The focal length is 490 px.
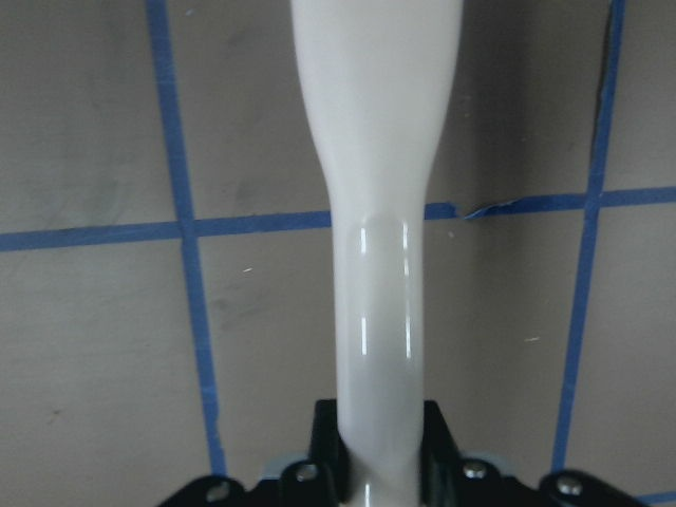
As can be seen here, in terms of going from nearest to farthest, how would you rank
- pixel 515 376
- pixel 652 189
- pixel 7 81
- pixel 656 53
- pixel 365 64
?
pixel 365 64
pixel 7 81
pixel 656 53
pixel 652 189
pixel 515 376

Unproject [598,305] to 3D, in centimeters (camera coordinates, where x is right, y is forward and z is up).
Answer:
(16.5, 31.6, -3.6)

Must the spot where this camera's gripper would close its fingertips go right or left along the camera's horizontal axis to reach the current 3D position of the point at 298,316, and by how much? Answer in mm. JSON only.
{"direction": "left", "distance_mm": 39}

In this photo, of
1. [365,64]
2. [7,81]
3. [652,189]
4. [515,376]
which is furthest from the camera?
[515,376]

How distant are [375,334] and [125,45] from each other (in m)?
0.209

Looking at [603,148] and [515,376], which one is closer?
[603,148]

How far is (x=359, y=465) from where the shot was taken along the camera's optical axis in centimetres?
12.6

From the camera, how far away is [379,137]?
0.115 metres

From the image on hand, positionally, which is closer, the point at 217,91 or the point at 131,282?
the point at 217,91

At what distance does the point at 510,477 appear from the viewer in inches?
4.45

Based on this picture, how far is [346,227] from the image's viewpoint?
0.121 metres

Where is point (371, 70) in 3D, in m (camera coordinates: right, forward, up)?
(0.006, 0.112, 0.041)

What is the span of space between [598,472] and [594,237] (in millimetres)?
187

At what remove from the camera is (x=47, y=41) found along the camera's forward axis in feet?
0.784

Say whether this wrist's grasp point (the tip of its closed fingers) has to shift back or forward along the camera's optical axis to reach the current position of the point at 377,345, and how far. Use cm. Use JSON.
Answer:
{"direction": "back", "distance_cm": 3.8}

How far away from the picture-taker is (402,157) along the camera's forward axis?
11.7 cm

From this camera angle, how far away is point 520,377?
328mm

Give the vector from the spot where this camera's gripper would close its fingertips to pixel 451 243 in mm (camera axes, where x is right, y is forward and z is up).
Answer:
(53, 133, 64)

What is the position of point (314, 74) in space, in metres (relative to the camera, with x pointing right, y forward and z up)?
(-0.007, 0.117, 0.042)

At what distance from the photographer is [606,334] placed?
32.4 cm

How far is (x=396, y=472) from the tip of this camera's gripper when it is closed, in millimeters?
34

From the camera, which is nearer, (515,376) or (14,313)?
(14,313)

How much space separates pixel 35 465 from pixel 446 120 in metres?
0.333

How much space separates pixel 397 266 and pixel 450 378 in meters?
0.225

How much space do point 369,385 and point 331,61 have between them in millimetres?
79

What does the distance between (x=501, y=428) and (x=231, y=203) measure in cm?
23.8

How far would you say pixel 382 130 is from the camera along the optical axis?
4.51 inches
